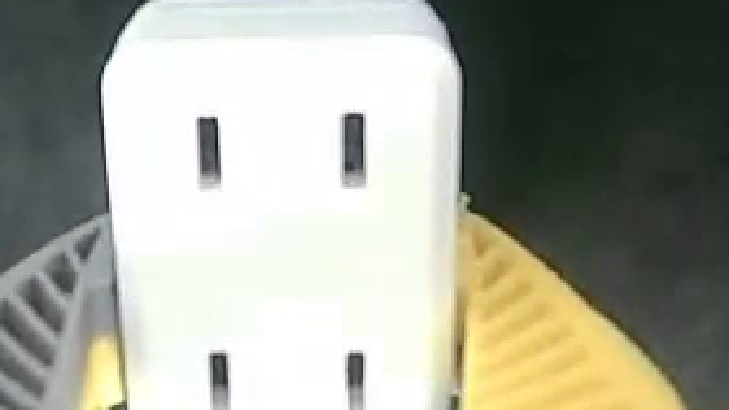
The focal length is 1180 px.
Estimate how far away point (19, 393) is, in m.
0.097
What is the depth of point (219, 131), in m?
0.102
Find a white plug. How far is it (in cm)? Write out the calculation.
Position in the image: (278, 125)
Endpoints: (121, 285), (453, 278)
Apparent size = √((453 − 121)² + (285 − 278)²) = 332 px
Actual size ≈ 3.0 cm
Distance from the camera = focal length × actual size ÷ apparent size = 1180 × 3.0 ÷ 332 = 10.7 cm
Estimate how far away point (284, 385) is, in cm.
11.1
